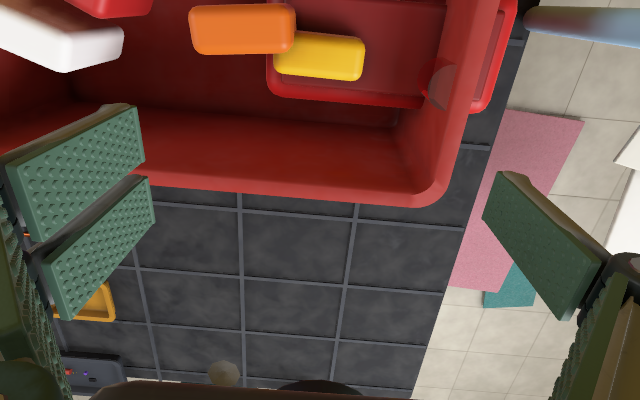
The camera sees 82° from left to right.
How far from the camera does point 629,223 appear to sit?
2.009 feet

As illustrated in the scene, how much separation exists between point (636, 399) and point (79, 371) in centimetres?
106.2

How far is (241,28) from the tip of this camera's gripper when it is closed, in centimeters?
20.8

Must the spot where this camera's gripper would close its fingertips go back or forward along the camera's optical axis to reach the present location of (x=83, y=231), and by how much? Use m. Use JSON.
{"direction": "back", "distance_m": 0.042}

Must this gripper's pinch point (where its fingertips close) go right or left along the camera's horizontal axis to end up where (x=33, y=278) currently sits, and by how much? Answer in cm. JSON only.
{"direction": "left", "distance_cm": 9.2}

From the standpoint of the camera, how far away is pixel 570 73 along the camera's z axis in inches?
46.76

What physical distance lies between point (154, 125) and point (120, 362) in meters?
0.630

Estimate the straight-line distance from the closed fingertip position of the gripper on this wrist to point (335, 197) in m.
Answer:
0.194

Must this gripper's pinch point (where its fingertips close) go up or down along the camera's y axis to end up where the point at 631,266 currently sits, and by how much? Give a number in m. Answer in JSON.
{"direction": "down", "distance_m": 0.029}

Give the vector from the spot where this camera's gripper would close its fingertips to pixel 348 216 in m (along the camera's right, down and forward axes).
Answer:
(0.050, 0.037, 0.460)

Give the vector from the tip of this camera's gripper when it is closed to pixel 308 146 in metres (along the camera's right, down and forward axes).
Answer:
(-0.014, -0.058, 0.278)

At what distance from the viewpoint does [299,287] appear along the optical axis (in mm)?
717

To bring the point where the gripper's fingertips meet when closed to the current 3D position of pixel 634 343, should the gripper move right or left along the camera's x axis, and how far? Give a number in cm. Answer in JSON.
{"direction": "right", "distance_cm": 7.9}

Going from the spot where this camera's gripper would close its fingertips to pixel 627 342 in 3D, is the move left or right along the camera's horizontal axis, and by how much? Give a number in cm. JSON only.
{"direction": "right", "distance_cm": 7.7}

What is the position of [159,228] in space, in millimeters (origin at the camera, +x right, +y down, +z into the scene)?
(-290, 51, 660)

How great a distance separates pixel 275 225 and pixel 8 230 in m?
0.567

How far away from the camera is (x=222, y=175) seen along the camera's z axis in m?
0.364

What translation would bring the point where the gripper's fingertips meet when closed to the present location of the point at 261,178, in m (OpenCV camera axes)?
(-0.058, -0.013, 0.189)

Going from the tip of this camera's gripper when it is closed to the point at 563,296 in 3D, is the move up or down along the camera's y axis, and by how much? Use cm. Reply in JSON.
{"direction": "down", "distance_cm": 4.1}

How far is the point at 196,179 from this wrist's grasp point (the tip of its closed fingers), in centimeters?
22.5
